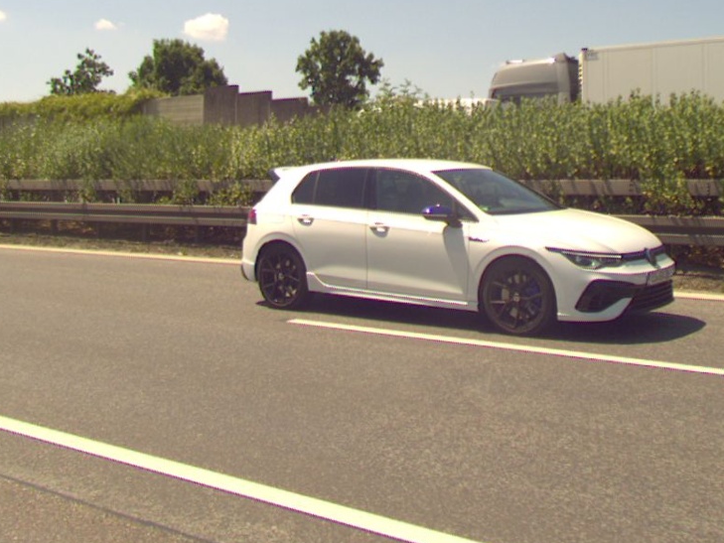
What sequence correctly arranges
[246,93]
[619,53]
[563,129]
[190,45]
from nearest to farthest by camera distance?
[563,129] < [619,53] < [246,93] < [190,45]

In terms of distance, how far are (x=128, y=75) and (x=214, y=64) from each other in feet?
15.0

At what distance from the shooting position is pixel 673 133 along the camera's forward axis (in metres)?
11.4

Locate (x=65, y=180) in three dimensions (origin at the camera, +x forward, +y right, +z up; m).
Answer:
(18.62, -5.63, 1.69)

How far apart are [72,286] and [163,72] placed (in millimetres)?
41198

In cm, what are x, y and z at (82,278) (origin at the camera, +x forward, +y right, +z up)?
(1236, -347, -7)

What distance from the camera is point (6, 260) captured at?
15.2 m

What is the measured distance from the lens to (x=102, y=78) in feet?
199

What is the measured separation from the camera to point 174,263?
1068cm

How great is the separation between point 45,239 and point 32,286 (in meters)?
7.40

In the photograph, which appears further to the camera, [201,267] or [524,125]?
[524,125]

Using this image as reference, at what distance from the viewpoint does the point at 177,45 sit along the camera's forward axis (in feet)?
169

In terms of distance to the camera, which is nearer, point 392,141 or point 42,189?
point 392,141

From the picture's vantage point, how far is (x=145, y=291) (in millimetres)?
11153

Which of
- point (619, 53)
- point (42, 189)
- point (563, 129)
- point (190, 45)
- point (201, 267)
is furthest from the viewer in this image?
point (190, 45)

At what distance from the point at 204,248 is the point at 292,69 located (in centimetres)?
3802

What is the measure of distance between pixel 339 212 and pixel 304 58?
38282 mm

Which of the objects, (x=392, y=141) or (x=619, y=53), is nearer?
(x=392, y=141)

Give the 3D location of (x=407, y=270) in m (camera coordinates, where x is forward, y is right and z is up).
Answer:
(10.32, 0.47, 0.03)

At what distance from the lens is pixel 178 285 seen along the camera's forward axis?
1156cm

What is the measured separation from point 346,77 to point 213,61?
901 centimetres

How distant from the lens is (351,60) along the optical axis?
47.2 meters

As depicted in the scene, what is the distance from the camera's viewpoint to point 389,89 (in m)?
15.8
